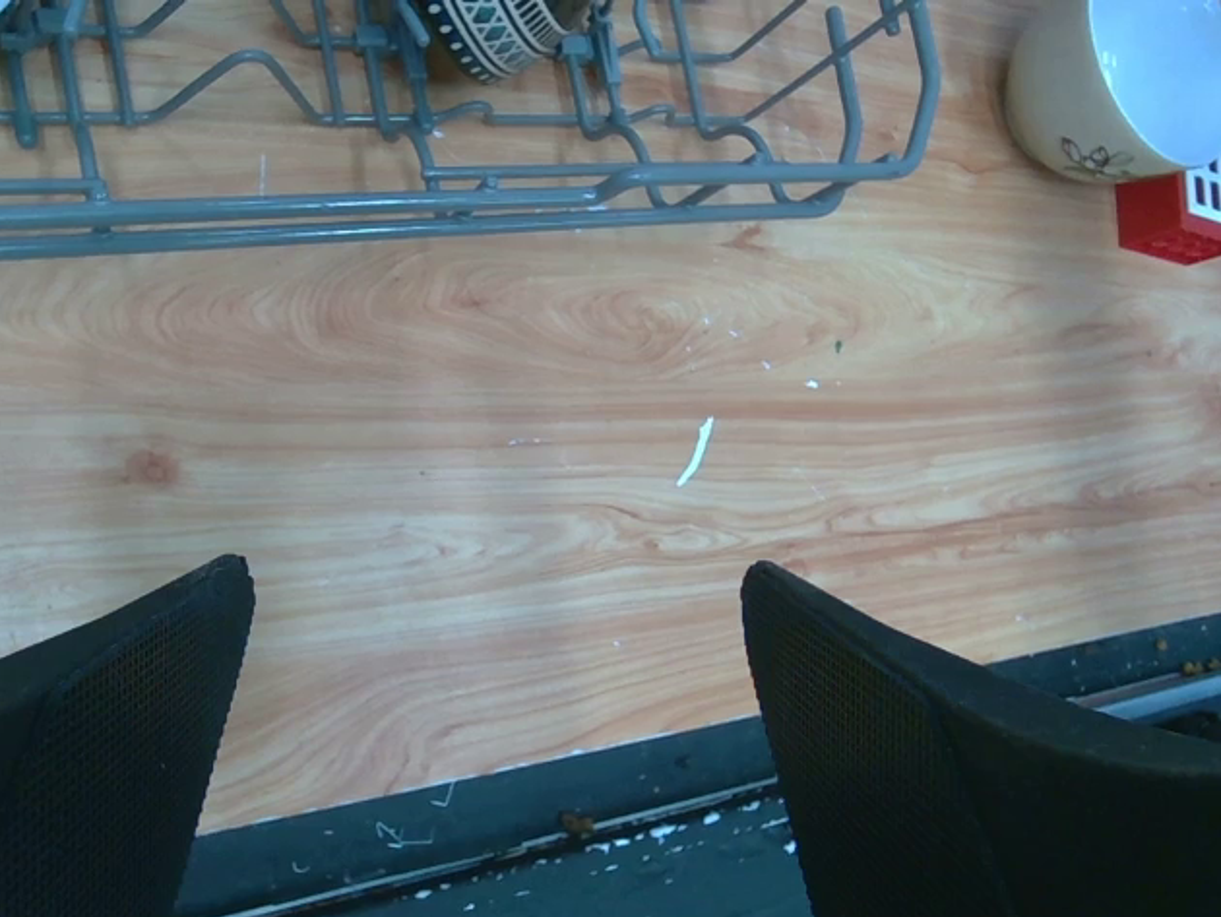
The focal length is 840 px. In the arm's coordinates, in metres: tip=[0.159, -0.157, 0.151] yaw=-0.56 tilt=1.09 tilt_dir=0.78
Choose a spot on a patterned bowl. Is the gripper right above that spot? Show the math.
Patterned bowl: pixel (506, 49)
Where the gripper would land: (325, 591)
Error right in the image ~ 0.035 m
Error up in the image ~ 0.170 m
Image right, in the arm's axes = (cos(yaw), sin(yaw)) = (cos(-0.56), sin(-0.56)) = (0.847, -0.531)
Image up, in the arm's axes = (-sin(yaw), cos(yaw)) = (0.531, 0.847)
Move = error right * image right + error up * image up = 0.035 * (0.847, -0.531) + 0.170 * (0.531, 0.847) = (0.120, 0.125) m
Target = tip + move = (0.159, -0.157) + (0.120, 0.125) = (0.279, -0.032) m
Length of the move = sqrt(0.120**2 + 0.125**2) = 0.173 m
Lined up (within 0.02 m)? 0.173 >= 0.02, so no
